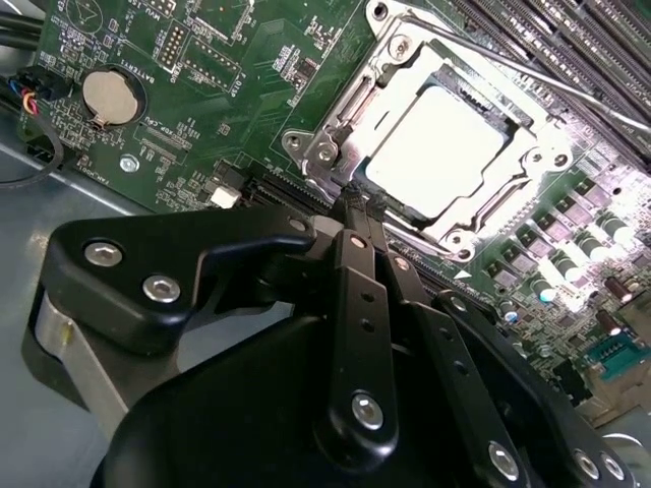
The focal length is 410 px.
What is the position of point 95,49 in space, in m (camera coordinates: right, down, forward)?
(-0.083, -0.070, 0.146)

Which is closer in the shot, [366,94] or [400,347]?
[400,347]

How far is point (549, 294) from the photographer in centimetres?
19.0

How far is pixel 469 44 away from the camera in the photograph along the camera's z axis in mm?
140

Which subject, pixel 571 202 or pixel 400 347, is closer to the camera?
pixel 400 347

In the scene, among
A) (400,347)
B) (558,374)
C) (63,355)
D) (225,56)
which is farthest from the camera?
(558,374)

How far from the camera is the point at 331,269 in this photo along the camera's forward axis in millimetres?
105

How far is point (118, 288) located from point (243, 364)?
25mm

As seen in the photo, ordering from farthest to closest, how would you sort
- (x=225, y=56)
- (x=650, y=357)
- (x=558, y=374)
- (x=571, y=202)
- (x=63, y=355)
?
(x=558, y=374) → (x=650, y=357) → (x=571, y=202) → (x=225, y=56) → (x=63, y=355)

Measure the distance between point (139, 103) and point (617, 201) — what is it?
20.2 centimetres

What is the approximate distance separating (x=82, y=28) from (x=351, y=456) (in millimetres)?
163

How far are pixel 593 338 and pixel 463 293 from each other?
8.2cm

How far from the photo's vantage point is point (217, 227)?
0.096 m

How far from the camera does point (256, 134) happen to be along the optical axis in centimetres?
16.1

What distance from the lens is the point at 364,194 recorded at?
16.8cm

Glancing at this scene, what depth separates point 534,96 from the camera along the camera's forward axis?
15.0 cm

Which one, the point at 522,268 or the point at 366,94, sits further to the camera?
the point at 522,268

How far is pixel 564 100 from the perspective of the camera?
0.150m

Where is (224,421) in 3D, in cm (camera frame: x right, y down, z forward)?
(-1.5, 2.6, 5.9)

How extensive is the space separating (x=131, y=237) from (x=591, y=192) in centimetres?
17.1

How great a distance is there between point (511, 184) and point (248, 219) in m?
0.115

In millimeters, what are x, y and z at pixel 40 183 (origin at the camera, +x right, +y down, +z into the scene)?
(-113, -23, 159)

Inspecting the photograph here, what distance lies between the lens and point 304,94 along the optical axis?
0.153m
